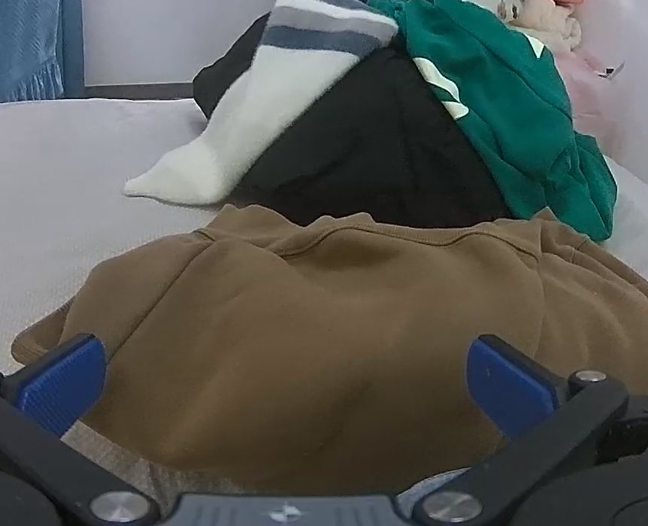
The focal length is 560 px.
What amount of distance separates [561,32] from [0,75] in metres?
1.996

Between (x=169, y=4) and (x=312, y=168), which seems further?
(x=169, y=4)

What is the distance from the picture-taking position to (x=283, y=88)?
65.8 cm

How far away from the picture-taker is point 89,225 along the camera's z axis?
2.135 feet

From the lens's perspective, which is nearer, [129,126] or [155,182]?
[155,182]

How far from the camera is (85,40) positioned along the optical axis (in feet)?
7.286

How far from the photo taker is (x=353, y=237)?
0.448 meters

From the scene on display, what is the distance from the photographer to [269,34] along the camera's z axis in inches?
26.36

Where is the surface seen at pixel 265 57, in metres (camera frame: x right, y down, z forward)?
(-0.071, -0.254, 0.665)

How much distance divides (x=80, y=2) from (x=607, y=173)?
2.184 metres

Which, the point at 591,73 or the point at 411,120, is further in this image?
the point at 591,73

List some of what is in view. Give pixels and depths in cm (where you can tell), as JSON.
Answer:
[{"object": "blue-covered chair", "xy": [19, 16], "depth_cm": 146.0}, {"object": "brown sweatshirt", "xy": [364, 331]}]

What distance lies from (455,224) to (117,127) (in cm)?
57.3

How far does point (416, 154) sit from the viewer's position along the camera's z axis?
650mm

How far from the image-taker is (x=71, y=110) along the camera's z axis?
898 millimetres

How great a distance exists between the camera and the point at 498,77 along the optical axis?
0.670 m

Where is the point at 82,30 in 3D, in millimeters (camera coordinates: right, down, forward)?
(-1044, -994, 2131)

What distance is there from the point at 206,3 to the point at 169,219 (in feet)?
6.580
